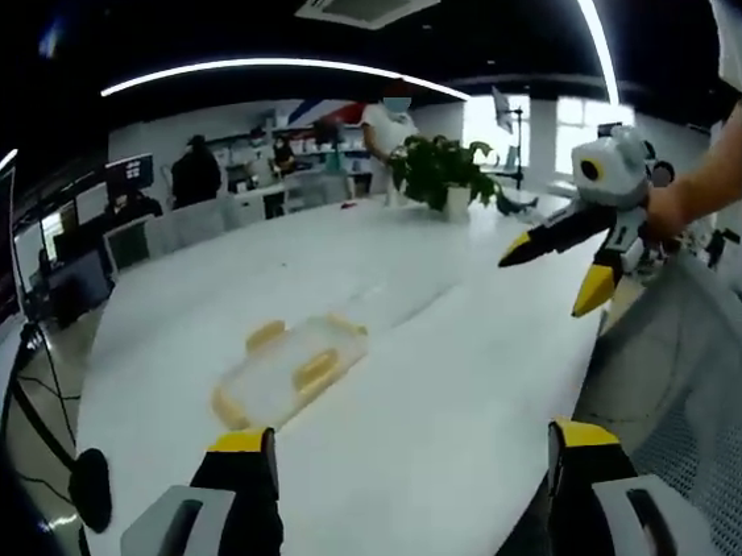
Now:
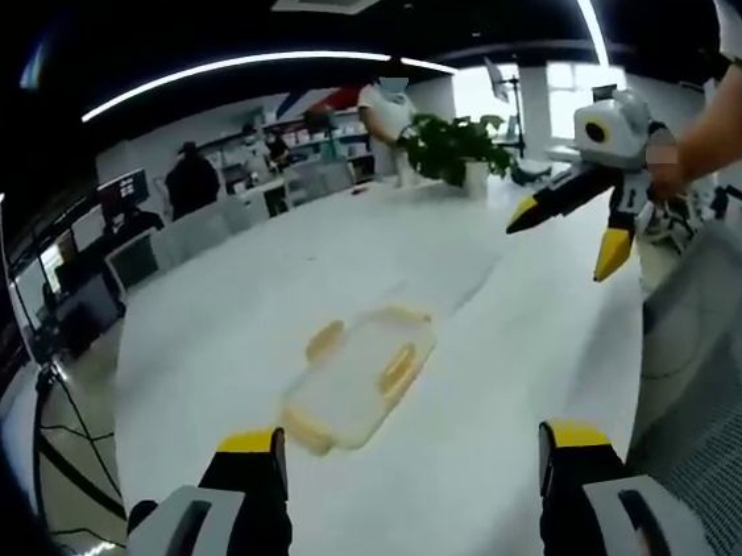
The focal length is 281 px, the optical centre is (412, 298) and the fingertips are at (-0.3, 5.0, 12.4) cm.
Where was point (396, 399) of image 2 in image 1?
[311, 397]
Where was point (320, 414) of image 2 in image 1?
[243, 400]
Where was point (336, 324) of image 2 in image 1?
[277, 324]
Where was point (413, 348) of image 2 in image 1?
[335, 353]
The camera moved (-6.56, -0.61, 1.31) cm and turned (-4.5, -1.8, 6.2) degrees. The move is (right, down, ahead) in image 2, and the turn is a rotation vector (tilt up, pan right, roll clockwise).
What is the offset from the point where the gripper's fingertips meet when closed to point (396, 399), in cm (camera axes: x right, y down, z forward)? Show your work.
Same point in image 1: (311, 397)
Lens distortion: too large to triangulate
Depth ≈ 24.4 cm
Right of the camera ≈ -1.5 cm
Down from the camera ≈ 9.2 cm
Offset = (right, down, depth) - fingertips = (-1.5, 9.2, 24.4) - (-0.3, 5.0, 12.4) = (-1.2, 4.2, 12.0) cm
Between the fingers? no
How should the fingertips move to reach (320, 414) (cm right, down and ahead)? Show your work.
Same point in image 1: (243, 400)
Lens distortion: too large to triangulate
Depth ≈ 24.2 cm
Right of the camera ≈ -8.8 cm
Down from the camera ≈ 11.1 cm
Offset = (right, down, depth) - fingertips = (-8.8, 11.1, 24.2) - (-0.3, 5.0, 12.4) = (-8.5, 6.1, 11.8) cm
Between the fingers? no
